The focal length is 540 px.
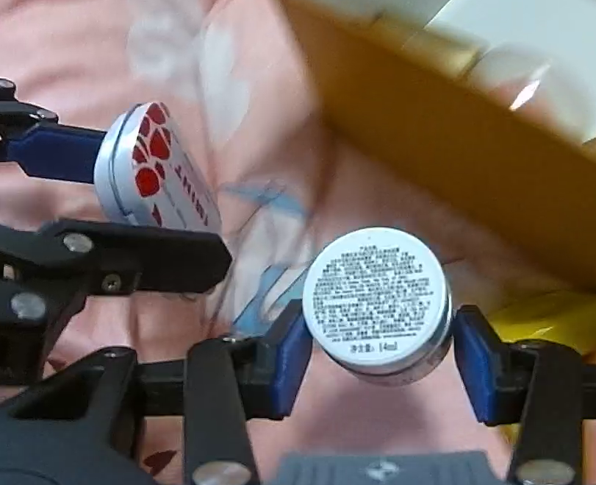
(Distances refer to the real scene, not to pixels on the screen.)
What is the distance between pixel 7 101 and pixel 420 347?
0.144 meters

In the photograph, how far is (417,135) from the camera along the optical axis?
22.3 cm

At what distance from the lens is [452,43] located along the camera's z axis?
25.1 cm

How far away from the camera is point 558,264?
224 mm

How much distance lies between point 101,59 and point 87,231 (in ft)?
0.629

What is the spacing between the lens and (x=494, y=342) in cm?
10.6

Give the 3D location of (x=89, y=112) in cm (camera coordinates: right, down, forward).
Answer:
(-10.5, -6.1, 25.5)

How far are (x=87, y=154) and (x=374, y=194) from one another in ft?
0.515

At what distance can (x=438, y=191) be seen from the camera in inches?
10.25

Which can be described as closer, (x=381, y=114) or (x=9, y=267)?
(x=9, y=267)

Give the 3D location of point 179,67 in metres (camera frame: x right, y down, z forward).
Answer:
(-0.068, -0.096, 0.294)

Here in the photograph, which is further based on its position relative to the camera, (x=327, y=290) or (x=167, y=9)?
(x=167, y=9)

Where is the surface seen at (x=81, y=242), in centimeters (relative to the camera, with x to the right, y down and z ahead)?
(-4.6, 0.1, 11.2)

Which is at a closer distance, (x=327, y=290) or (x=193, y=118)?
(x=327, y=290)

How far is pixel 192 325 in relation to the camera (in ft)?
0.863

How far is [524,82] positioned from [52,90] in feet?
0.766

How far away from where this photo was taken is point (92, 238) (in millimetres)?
115

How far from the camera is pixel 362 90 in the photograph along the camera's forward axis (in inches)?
8.99

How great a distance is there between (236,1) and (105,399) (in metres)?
0.309

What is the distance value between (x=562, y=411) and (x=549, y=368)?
15 mm

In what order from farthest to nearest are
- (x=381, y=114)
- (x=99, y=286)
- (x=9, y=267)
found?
(x=381, y=114) > (x=99, y=286) > (x=9, y=267)

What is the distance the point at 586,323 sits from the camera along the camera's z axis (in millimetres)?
203

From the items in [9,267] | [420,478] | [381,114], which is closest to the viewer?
[420,478]
